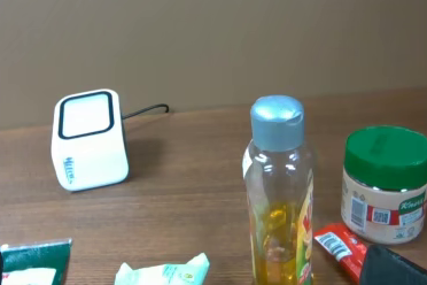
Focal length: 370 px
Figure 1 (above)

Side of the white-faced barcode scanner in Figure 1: left.
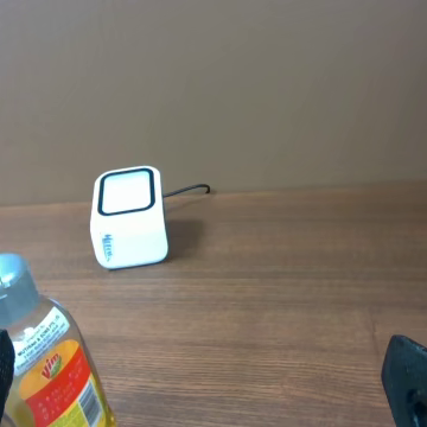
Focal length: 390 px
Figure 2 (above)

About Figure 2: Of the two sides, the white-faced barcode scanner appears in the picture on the left.
